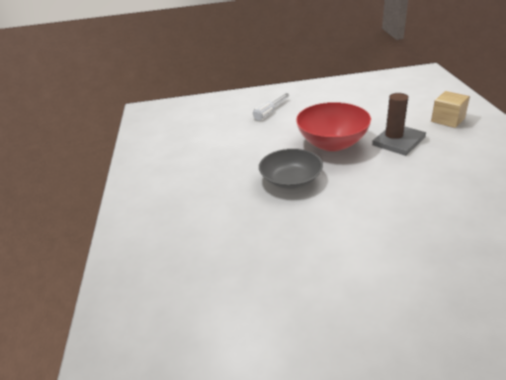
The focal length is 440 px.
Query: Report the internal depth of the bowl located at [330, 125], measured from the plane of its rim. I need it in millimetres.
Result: 43 mm
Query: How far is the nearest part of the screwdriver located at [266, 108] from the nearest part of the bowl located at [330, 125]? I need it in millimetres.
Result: 88 mm
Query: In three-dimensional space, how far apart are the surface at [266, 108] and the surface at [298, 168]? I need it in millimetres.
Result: 180 mm
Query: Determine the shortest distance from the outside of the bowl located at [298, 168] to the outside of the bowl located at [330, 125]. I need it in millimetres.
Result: 17 mm
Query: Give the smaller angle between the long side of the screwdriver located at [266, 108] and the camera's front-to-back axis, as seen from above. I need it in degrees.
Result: 42 deg
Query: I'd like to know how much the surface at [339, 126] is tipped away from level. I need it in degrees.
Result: 43 deg
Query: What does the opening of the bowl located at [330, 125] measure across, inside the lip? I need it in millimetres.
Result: 110 mm
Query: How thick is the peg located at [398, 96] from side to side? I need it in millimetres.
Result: 28 mm
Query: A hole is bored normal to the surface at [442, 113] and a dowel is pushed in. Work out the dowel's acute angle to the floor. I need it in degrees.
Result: 0 deg
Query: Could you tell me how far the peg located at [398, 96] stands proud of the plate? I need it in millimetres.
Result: 64 mm
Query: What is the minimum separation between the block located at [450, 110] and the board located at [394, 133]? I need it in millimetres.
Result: 50 mm
